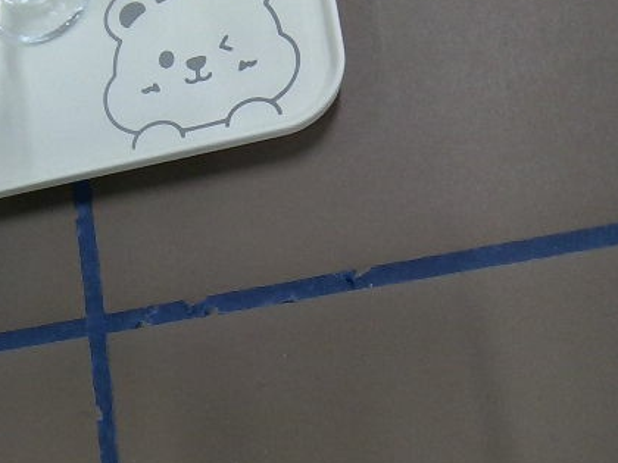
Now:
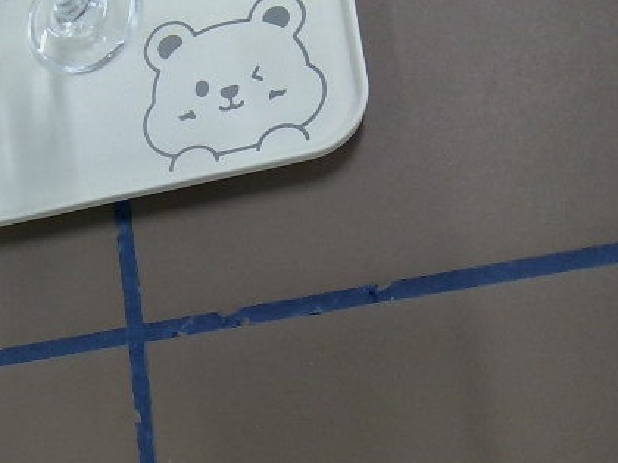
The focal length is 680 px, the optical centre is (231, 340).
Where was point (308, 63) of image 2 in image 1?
[280, 32]
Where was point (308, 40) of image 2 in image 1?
[280, 7]
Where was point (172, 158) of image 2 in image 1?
[135, 134]
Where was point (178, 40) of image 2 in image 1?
[141, 7]
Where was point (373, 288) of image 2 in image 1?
[350, 275]
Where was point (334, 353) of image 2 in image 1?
[309, 344]
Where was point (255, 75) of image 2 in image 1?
[223, 45]
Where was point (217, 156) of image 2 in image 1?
[182, 132]
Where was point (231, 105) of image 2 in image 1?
[198, 77]
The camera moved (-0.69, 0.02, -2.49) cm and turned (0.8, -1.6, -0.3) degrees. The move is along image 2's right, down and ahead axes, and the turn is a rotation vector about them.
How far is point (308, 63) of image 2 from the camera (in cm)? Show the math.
In image 1: (280, 32)
Lens distortion: small
Without the rotation = (280, 32) rotated by (-0.8, 1.6, 0.3) degrees = (300, 43)
Parallax in y = 43 - 63 = -20 px
Pixels from centre = 43 - 340 = -297 px
Depth = (focal length × move down - pixels from centre × move ahead) / parallax = (680 × 0.02 - (-297) × (-2.49)) / (-20) = (13.6 - 739.53) / (-20) = -725.93 / (-20) = 36.3 cm
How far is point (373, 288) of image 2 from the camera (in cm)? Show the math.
In image 1: (350, 275)
Lens distortion: small
Without the rotation = (350, 275) rotated by (-0.8, 1.6, 0.3) degrees = (370, 285)
Parallax in x = 370 - 373 = -3 px, too small to triangulate
Depth by eye ≈ 34.6 cm
